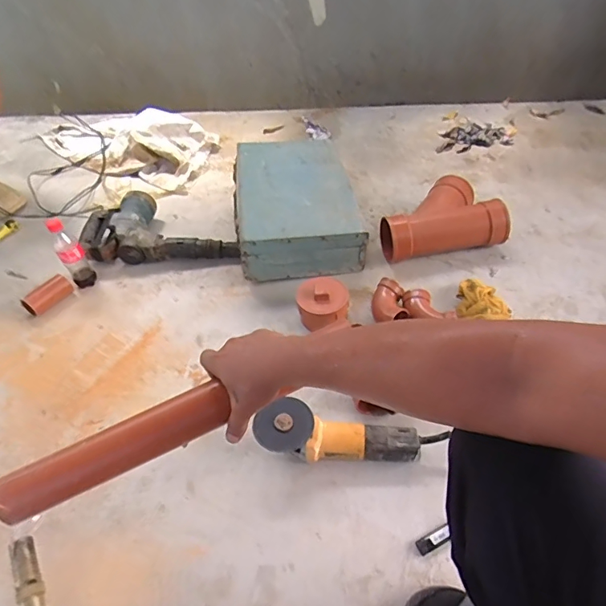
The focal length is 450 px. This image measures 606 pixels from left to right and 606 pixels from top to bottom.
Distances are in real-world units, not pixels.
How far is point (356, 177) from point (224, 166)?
0.432 m

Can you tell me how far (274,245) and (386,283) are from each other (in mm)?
262

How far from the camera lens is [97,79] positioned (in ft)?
6.397

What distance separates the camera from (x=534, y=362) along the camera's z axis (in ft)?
0.986

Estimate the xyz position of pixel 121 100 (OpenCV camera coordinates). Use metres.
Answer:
(-0.785, -0.878, 2.002)

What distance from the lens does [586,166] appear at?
1162mm

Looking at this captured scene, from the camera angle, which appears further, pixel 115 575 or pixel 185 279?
pixel 185 279

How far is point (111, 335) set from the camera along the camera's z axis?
1021 millimetres

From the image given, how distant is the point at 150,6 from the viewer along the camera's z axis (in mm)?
1746

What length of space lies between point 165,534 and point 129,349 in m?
0.407

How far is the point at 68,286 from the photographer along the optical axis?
1104mm

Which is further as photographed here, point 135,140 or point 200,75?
point 200,75

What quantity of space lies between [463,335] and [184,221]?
110.3cm

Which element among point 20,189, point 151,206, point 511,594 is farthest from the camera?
point 20,189

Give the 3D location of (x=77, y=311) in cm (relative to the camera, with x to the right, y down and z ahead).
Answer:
(-52.5, 2.0, 108.4)

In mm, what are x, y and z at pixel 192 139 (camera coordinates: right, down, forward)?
(-371, -551, 1542)

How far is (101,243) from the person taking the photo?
3.876ft

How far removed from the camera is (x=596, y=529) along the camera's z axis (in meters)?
0.310

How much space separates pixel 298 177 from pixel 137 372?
2.020 ft

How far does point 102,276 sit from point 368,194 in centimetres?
74.1

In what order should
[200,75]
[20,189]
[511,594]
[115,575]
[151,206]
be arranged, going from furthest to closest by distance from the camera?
[200,75], [20,189], [151,206], [115,575], [511,594]

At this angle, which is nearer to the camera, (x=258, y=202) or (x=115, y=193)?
(x=258, y=202)

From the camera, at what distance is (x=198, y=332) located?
1015 mm
